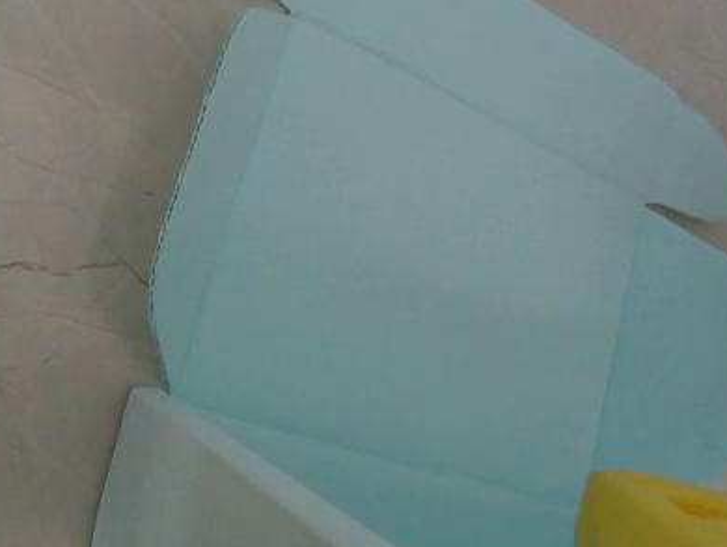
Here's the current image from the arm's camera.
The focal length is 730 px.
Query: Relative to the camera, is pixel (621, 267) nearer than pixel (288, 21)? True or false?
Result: False
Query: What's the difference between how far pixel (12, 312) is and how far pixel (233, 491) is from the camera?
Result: Roughly 37 millimetres
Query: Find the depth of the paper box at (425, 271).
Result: Roughly 207 millimetres
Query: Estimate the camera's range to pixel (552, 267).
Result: Roughly 234 millimetres
